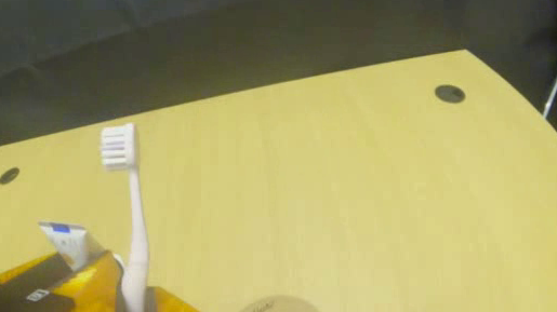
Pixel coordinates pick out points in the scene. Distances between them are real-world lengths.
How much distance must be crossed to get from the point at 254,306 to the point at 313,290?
0.059 meters

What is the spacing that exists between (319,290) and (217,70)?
19.92 inches

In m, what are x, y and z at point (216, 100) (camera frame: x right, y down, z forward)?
(-0.118, -0.122, 0.669)

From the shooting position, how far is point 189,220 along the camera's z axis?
41.5cm

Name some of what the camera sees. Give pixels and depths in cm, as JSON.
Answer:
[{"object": "pink toothbrush", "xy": [140, 242], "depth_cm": 14.4}]

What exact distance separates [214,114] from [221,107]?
0.028 m

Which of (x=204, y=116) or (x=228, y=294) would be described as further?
(x=204, y=116)

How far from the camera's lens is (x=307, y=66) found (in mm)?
655

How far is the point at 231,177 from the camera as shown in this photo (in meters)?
0.476

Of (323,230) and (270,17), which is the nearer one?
(323,230)

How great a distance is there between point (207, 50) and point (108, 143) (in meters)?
0.535

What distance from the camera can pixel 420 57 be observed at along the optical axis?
660mm

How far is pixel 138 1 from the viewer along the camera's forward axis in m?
0.555

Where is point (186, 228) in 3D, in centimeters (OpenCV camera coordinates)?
(-10.8, 10.0, 40.5)

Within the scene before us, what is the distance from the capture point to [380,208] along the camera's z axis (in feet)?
1.295

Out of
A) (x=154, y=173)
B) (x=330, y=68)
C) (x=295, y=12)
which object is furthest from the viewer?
(x=330, y=68)

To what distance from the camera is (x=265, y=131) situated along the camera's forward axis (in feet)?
1.829

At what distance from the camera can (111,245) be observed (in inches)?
15.20
